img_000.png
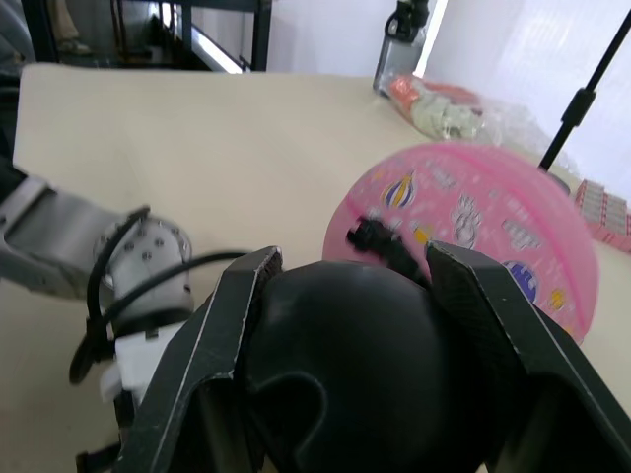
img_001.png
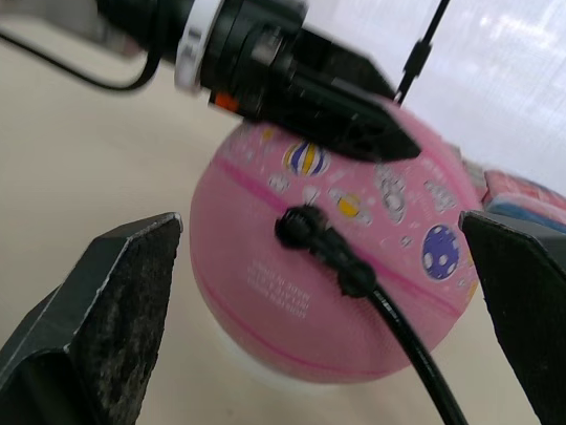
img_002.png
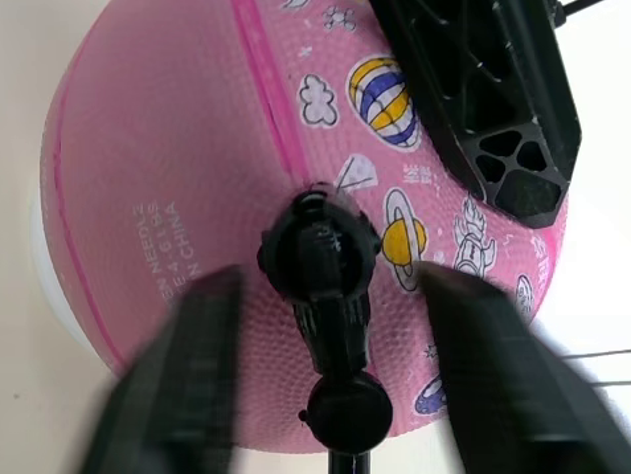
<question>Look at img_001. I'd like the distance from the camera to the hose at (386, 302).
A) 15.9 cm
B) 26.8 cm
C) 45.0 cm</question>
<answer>A</answer>
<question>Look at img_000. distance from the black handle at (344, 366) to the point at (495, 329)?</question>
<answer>2.6 cm</answer>
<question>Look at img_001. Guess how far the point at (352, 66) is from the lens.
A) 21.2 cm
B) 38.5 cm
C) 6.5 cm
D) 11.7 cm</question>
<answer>A</answer>
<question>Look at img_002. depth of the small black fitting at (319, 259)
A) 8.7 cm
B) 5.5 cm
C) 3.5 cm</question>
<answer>A</answer>
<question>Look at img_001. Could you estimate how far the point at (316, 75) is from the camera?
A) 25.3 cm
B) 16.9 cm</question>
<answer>B</answer>
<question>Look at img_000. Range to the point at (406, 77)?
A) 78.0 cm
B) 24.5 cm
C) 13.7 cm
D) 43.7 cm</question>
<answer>A</answer>
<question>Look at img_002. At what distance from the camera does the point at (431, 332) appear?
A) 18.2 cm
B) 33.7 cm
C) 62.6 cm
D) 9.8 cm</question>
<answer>D</answer>
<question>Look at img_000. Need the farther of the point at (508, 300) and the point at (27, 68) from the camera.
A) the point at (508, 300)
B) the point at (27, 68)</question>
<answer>B</answer>
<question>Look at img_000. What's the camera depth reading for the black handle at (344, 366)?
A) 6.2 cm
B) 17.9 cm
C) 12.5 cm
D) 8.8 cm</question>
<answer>A</answer>
